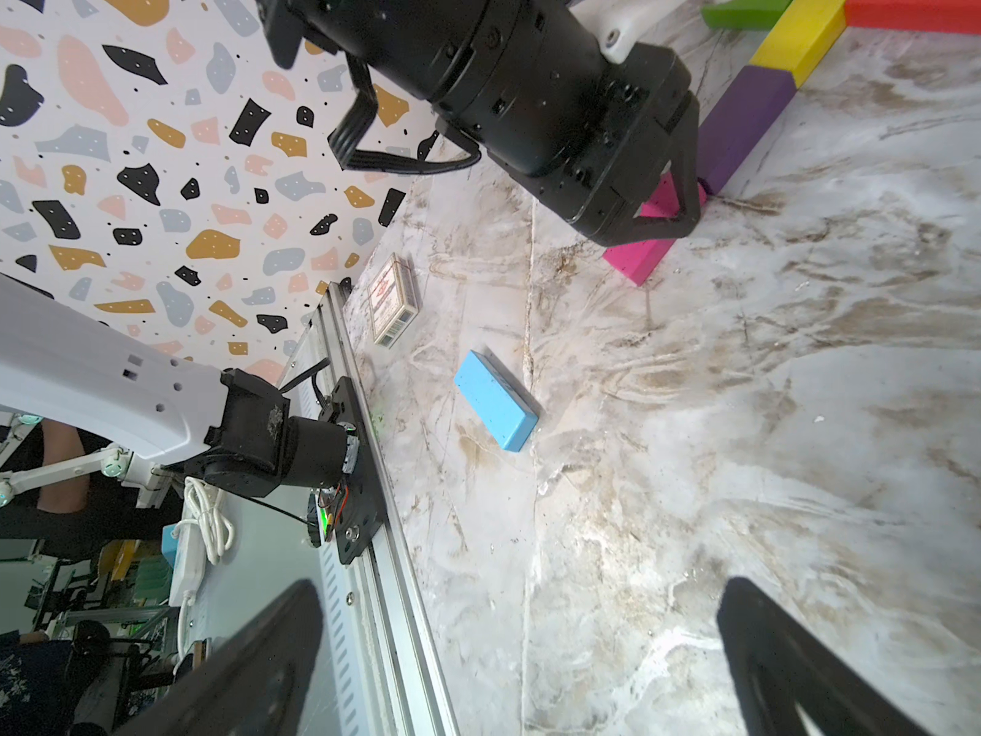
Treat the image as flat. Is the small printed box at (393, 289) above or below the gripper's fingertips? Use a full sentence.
The small printed box at (393, 289) appears above the gripper's fingertips in the image.

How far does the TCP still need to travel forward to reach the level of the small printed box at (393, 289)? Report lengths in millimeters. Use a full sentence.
Ignoring sideways offset, the small printed box at (393, 289) is ahead of the fingertips along the tool axis by 368 millimeters.

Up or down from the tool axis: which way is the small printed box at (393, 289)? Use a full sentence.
In the gripper's own frame, the vertical direction toward the small printed box at (393, 289) is down.

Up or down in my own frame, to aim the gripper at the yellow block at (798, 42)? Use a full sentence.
To aim directly at the yellow block at (798, 42), the end effector must shift, in its own frame, up.

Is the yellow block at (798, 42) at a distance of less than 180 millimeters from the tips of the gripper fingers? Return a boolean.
false

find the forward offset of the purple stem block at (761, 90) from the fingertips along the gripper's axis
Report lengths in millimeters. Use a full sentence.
In the gripper's forward direction, the gap from the tips to the purple stem block at (761, 90) measures 195 millimeters.

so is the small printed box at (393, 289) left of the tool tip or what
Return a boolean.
true

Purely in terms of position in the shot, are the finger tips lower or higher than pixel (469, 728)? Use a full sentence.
The finger tips are higher in the shot.

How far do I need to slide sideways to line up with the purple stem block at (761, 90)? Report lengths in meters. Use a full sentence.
The lateral move that lines the hand up with the purple stem block at (761, 90) is 0.125 meters right.

